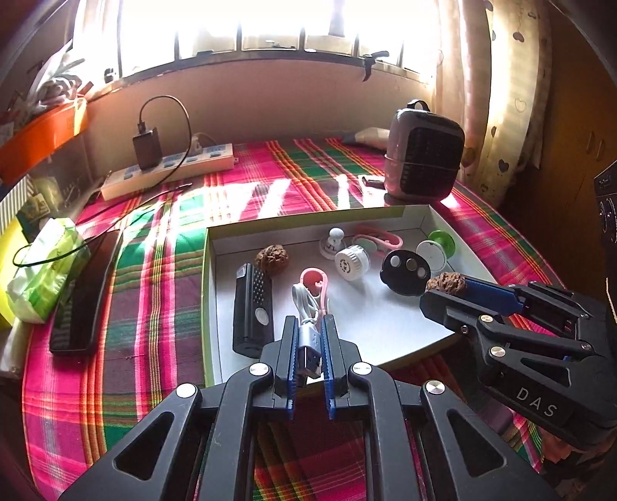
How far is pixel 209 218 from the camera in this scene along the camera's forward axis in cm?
26.1

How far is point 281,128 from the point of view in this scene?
495 mm

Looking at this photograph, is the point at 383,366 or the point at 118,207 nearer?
the point at 383,366

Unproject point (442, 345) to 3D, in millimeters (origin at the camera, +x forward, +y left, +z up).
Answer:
(145, -97, -60)

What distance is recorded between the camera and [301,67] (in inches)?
15.91

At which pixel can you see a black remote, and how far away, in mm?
(253, 308), 152 mm

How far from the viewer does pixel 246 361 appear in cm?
15.0

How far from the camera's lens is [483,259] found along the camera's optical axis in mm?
245

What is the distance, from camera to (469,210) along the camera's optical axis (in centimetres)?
33.3

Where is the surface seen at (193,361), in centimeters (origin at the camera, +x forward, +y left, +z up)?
(14.8, 8.3, -7.2)

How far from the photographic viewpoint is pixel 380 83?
47.0 cm

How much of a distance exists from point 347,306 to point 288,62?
0.53m

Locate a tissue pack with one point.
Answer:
(42,270)

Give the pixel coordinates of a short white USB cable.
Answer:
(305, 308)

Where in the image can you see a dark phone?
[83,289]

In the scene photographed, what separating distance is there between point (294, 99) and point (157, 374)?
56.4 centimetres

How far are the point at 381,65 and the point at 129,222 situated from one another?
65.8 cm

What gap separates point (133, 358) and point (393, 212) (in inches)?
11.17

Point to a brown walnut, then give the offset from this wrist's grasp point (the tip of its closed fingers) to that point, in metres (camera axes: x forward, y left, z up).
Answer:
(445, 280), offset (0.002, -0.088, 0.023)

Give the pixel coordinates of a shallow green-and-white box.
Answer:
(210, 293)

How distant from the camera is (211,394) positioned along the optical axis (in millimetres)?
69

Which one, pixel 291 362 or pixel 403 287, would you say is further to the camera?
pixel 403 287

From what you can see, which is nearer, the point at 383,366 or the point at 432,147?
the point at 383,366
